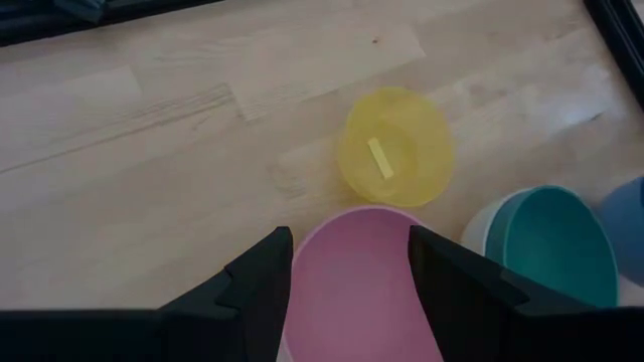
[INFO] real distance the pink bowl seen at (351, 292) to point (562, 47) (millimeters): 493
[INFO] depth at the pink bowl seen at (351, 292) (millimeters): 313
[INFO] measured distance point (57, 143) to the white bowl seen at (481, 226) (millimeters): 383
